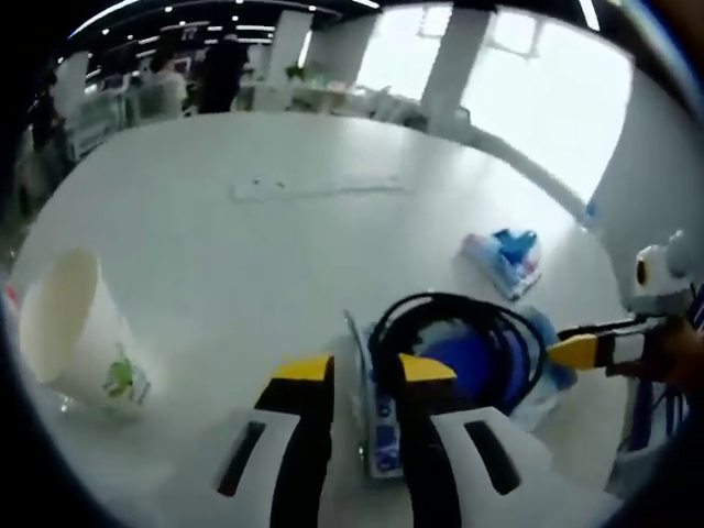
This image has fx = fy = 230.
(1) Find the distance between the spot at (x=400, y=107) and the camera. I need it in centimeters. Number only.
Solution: 184.9
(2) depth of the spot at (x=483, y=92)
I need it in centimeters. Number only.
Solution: 181.9
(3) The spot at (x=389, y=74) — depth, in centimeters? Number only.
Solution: 280.9
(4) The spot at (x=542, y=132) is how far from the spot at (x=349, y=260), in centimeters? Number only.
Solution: 241.0
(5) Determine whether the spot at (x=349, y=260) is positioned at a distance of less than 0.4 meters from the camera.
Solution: Yep.
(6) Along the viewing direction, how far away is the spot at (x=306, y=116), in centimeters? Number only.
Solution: 66.9
